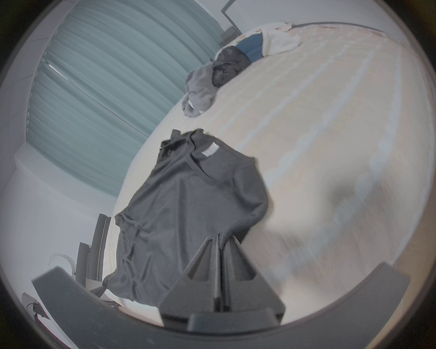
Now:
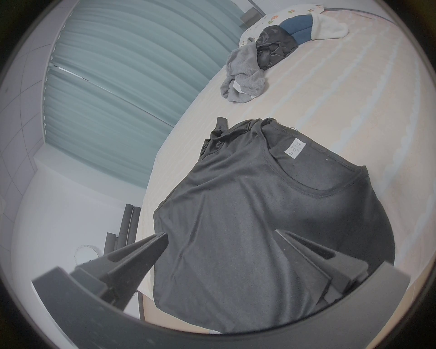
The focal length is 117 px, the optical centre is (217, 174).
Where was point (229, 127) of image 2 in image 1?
[180, 137]
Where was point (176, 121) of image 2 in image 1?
[151, 131]
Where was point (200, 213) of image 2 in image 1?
[148, 209]
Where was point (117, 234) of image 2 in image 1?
[90, 245]
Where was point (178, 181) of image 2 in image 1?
[140, 185]
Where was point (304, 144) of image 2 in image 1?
[217, 146]
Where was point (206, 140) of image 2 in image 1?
[160, 149]
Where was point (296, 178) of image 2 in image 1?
[206, 173]
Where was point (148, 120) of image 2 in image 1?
[125, 129]
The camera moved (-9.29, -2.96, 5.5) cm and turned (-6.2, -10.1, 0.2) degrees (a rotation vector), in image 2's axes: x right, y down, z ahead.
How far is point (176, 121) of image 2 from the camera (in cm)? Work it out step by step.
Same point in image 1: (151, 131)
Lens distortion: too large to triangulate
Estimated depth ≈ 148.6 cm
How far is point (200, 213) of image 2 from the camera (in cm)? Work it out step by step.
Same point in image 1: (148, 209)
Lens distortion: too large to triangulate
Estimated depth ≈ 26.8 cm
